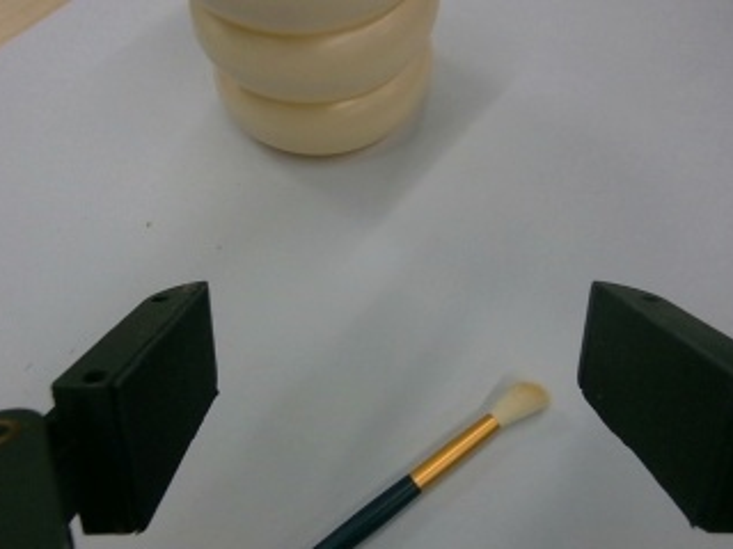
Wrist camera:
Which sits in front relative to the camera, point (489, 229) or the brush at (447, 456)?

The brush at (447, 456)

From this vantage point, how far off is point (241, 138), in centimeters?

Approximately 24.2 centimeters

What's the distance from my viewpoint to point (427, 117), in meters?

Approximately 0.243 meters

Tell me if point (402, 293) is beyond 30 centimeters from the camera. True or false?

False

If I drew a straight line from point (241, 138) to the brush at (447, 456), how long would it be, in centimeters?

Approximately 17.2 centimeters

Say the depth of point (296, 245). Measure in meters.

Approximately 0.214 meters

